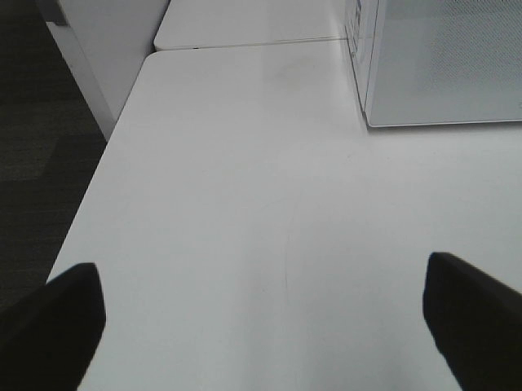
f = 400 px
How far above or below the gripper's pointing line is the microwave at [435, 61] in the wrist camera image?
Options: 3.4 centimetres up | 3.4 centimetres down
3.4 centimetres up

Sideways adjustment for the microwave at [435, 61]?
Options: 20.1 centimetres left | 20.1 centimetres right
20.1 centimetres right

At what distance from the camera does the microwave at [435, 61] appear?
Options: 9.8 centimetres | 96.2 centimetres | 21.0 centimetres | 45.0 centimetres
45.0 centimetres

